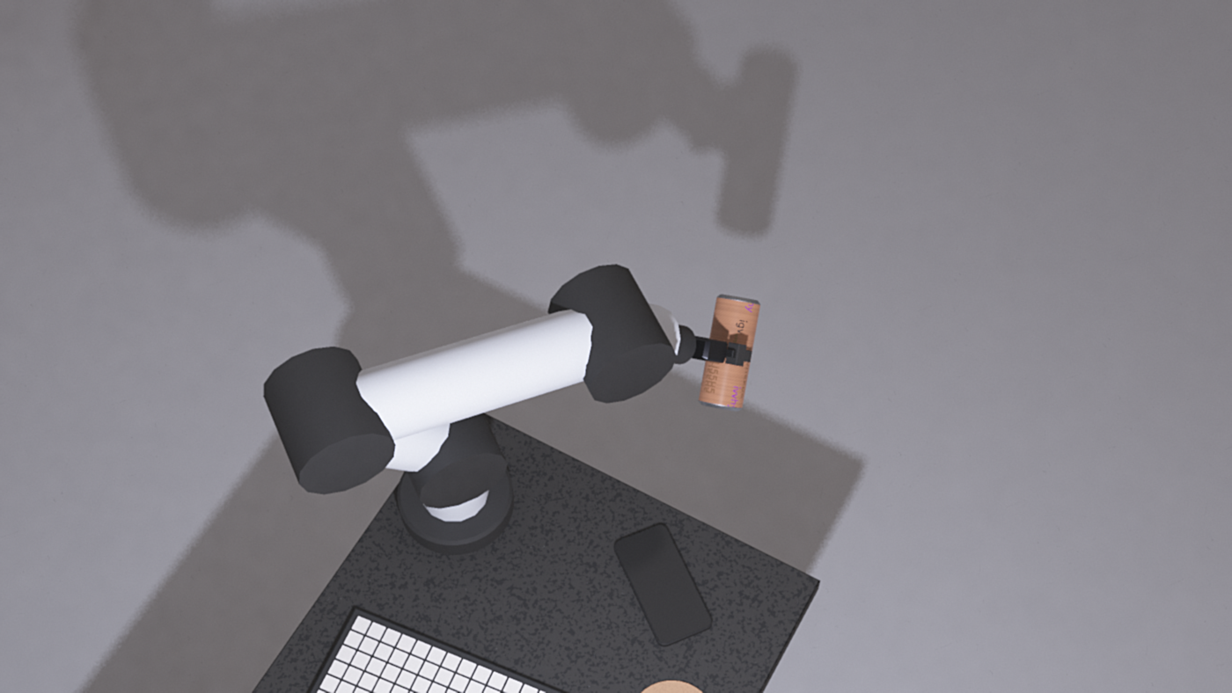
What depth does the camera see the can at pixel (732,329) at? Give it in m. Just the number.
1.96
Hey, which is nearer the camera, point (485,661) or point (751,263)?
point (485,661)
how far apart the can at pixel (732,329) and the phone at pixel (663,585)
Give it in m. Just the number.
0.31
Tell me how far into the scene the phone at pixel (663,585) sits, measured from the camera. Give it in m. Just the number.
1.93
